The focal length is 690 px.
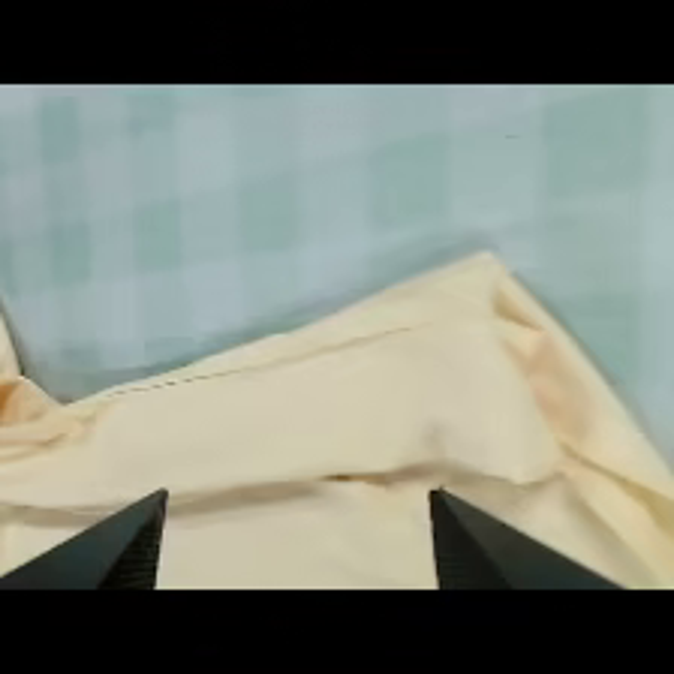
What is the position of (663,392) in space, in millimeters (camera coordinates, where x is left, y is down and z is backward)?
(-147, 7, -274)

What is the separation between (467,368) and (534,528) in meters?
0.077

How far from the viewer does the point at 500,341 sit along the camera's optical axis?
0.991 feet

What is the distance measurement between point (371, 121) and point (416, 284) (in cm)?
7.9

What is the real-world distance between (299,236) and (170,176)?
9.4 cm

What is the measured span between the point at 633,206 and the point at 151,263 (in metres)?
0.259

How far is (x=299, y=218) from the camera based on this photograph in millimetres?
351

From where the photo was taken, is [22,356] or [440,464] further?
[22,356]

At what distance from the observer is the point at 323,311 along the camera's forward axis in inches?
13.88

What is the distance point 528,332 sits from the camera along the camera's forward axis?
29.7 cm

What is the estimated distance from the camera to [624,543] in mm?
289

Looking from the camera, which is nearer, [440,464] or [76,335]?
[440,464]

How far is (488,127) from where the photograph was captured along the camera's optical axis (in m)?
0.291

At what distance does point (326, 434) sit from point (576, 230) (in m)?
0.148

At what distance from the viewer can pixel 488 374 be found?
30.4cm

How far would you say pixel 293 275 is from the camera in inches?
14.12

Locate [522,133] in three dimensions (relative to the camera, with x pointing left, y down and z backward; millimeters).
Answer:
(-94, -99, -284)

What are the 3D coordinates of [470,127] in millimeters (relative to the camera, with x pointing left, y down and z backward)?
(-76, -106, -296)

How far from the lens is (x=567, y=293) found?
28.7cm

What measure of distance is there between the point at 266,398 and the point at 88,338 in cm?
15.2

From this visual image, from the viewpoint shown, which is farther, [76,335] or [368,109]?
[76,335]
